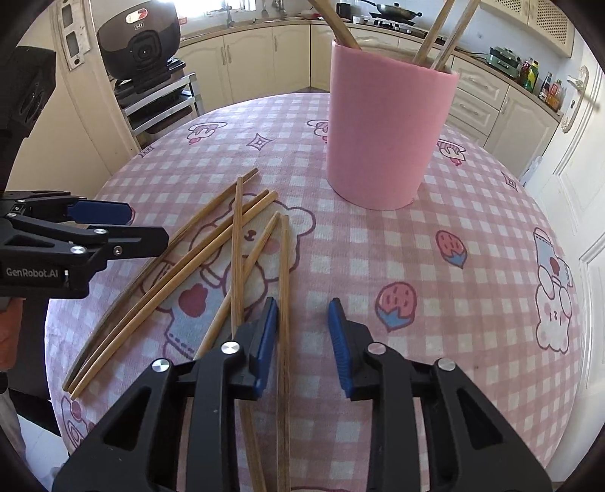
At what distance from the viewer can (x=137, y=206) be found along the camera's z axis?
176 mm

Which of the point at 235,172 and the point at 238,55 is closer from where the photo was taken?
the point at 235,172

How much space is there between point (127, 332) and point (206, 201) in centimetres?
11.6

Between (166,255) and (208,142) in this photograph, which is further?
(208,142)

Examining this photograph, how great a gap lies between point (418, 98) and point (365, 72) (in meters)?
0.03

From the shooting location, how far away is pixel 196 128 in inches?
9.68

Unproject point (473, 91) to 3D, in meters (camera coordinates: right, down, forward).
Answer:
(1.108, -0.999, 0.940)

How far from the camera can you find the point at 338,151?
0.15m

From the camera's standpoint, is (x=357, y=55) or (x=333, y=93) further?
(x=333, y=93)

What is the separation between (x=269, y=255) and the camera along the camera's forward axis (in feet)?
0.48

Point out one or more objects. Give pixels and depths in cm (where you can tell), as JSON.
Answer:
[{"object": "upright pink holder", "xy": [386, 133], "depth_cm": 11.3}, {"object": "chopsticks", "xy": [430, 39]}]

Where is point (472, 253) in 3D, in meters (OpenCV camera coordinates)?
(0.130, 0.005, 0.143)

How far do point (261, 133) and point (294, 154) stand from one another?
5.6cm

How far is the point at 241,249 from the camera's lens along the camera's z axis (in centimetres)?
14.6

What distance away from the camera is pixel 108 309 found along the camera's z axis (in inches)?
4.73

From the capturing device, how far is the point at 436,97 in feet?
0.29

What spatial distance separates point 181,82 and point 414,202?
83.8 centimetres

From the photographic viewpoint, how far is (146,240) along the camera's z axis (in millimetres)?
111
